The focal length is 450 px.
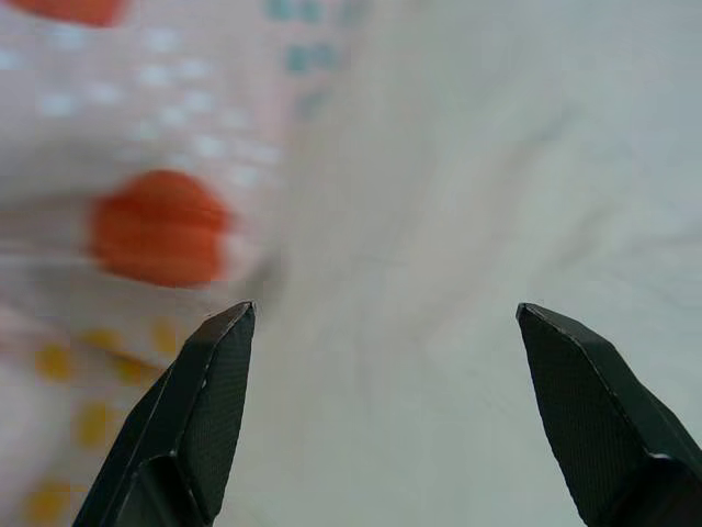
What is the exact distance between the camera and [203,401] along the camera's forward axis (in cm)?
7.6

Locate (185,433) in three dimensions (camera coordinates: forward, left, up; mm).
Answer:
(69, 26, -27)

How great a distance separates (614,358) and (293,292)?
234 mm

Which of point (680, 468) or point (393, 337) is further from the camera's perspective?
point (393, 337)

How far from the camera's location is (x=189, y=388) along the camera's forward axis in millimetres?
76

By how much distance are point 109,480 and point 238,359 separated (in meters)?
0.036

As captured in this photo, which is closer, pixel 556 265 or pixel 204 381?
pixel 204 381

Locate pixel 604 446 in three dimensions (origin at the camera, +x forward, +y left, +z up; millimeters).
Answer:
(75, -43, -32)

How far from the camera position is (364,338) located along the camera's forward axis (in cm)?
30.0

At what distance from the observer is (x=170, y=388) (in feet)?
0.247

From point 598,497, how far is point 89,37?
0.204 meters

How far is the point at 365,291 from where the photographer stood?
1.017 ft

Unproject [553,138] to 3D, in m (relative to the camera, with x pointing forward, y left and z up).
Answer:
(0.385, -0.175, 0.104)

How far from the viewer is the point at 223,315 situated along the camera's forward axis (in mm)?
101

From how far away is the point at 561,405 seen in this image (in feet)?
0.295

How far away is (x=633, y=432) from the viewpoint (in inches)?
2.70

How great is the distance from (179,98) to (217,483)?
0.157 meters

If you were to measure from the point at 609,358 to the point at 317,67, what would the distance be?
0.274m

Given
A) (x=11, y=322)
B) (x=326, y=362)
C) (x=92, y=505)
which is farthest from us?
(x=326, y=362)

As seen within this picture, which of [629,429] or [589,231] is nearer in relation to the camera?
[629,429]

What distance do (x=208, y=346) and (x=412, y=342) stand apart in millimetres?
233

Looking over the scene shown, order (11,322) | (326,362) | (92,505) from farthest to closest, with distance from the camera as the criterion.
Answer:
(326,362) > (11,322) > (92,505)

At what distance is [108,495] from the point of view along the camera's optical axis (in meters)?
0.061
